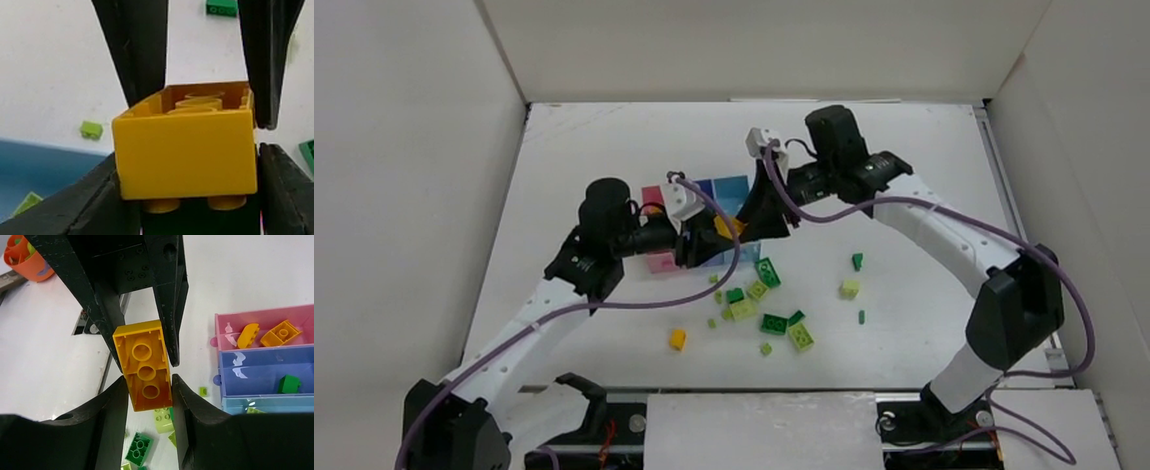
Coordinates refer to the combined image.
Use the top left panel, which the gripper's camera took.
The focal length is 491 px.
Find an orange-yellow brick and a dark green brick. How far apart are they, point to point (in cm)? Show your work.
Orange-yellow brick: at (187, 150), depth ≈ 10.8 cm
Dark green brick: at (200, 227), depth ≈ 12.0 cm
Difference across the image ≈ 2.0 cm
Depth difference = 12.0 - 10.8 = 1.2 cm
Distance = √(difference across the image² + depth difference²) = √(2.0² + 1.2²) = 2.3 cm
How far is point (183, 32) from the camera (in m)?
0.470
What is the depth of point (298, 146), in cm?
41.0
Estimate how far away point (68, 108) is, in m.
0.426
